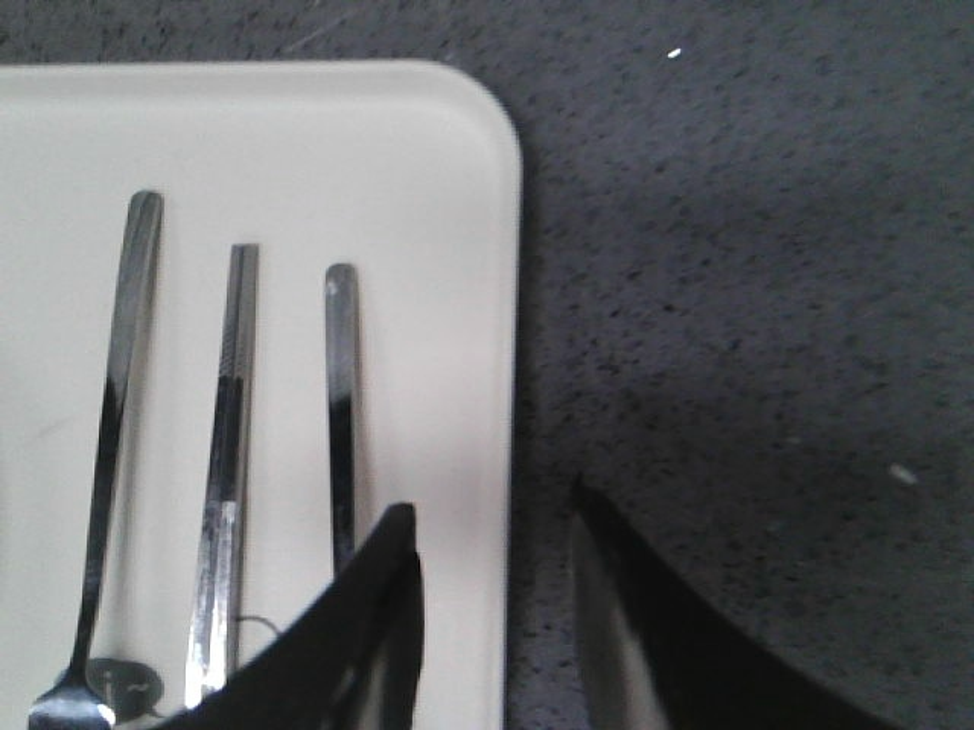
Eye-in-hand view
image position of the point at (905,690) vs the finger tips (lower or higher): lower
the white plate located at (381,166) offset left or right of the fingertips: left: 35 millimeters
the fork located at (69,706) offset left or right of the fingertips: left: 112 millimeters
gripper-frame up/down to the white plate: up: 42 millimeters
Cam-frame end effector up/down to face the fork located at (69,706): down
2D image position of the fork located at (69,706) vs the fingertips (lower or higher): lower
